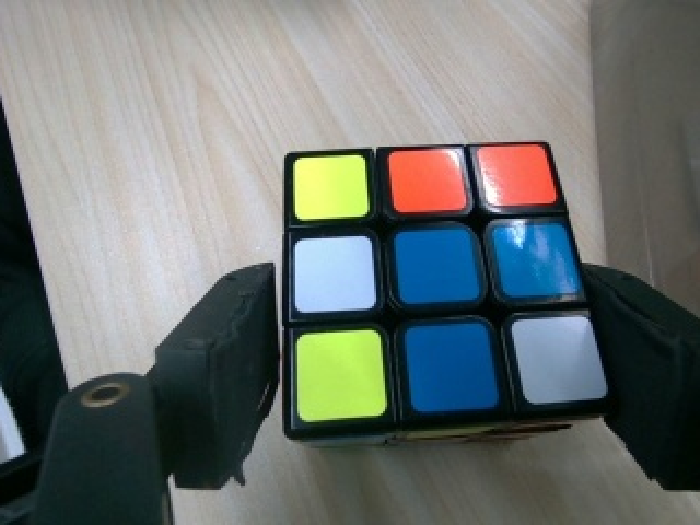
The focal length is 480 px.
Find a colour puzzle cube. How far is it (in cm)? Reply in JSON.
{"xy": [440, 342], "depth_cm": 8.3}
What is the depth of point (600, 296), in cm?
8.5
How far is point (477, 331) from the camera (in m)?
0.084
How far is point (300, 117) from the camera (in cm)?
17.3
